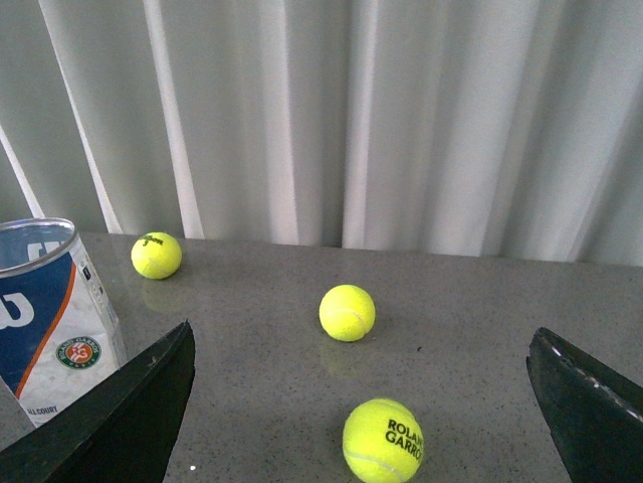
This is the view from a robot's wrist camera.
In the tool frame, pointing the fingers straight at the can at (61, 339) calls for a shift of 0.186 metres left and 0.121 metres down.
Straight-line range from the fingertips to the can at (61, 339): 0.256 metres.
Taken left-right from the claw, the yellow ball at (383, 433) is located 0.039 metres right.
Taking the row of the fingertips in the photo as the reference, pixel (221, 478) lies below it.
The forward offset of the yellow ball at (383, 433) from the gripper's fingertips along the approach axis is 0.117 metres.
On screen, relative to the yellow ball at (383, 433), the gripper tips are higher.
